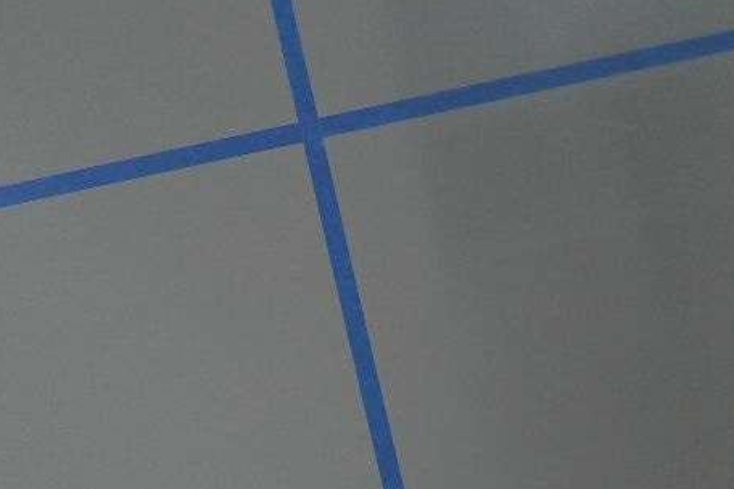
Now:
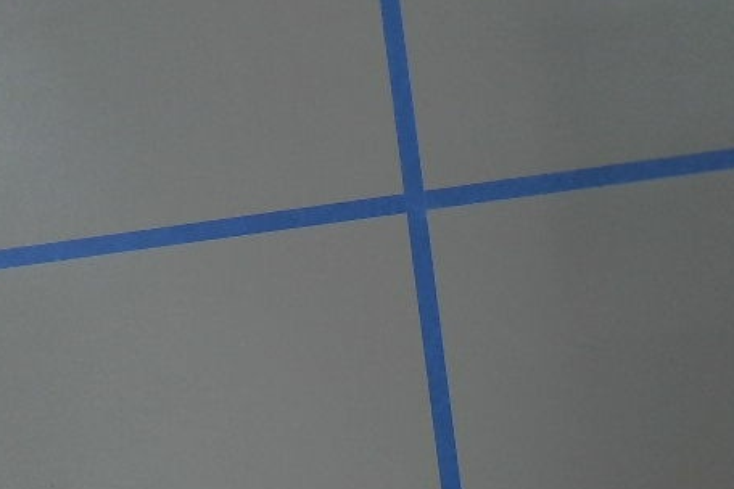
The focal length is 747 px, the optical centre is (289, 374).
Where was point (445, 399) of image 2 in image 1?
[362, 333]
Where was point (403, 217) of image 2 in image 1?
[300, 148]
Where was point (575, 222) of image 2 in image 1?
[474, 139]
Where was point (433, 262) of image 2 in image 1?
[336, 192]
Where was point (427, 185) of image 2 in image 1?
[321, 112]
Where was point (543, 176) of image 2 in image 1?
[437, 94]
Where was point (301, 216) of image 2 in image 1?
[193, 154]
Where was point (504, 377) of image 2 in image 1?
[420, 303]
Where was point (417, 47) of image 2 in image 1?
out of view
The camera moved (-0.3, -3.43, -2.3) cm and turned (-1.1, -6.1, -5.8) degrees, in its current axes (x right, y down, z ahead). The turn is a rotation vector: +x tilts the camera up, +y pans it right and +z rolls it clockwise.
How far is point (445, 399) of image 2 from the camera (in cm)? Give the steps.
Match in image 1: (362, 333)
Lens distortion: small
Without the rotation = (362, 333) rotated by (1.1, 6.1, 5.8) degrees = (448, 330)
Parallax in y = 330 - 399 = -69 px
Pixels from centre = 330 - 374 = -44 px
Depth = (focal length · move down - pixels from centre · move ahead) / parallax = (747 · (-3.43) - (-44) · (-2.3)) / (-69) = (-2562.21 - 101.2) / (-69) = -2663.41 / (-69) = 38.6 cm
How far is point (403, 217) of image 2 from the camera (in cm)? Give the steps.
Match in image 1: (300, 148)
Lens distortion: small
Without the rotation = (300, 148) rotated by (1.1, 6.1, 5.8) degrees = (404, 137)
Parallax in y = 137 - 217 = -80 px
Pixels from centre = 137 - 374 = -237 px
Depth = (focal length · move down - pixels from centre · move ahead) / parallax = (747 · (-3.43) - (-237) · (-2.3)) / (-80) = (-2562.21 - 545.1) / (-80) = -3107.31 / (-80) = 38.8 cm
